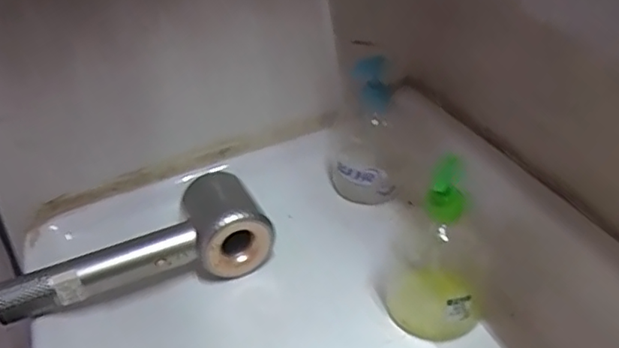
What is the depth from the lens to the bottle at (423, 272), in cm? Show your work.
Opposite edges: (443, 155), (461, 337)
True size across the view ≈ 14.8 cm
Apparent size = sqrt((461 - 443)^2 + (337 - 155)^2) = 183 px
Focal length ≈ 600 px
Distance = focal length * true size / apparent size = 600 * 14.8 / 183 = 48.5 cm
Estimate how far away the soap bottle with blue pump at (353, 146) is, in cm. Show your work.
Opposite edges: (358, 60), (365, 205)
True size across the view ≈ 15.2 cm
Apparent size = sqrt((365 - 358)^2 + (205 - 60)^2) = 145 px
Distance = focal length * true size / apparent size = 600 * 15.2 / 145 = 62.9 cm
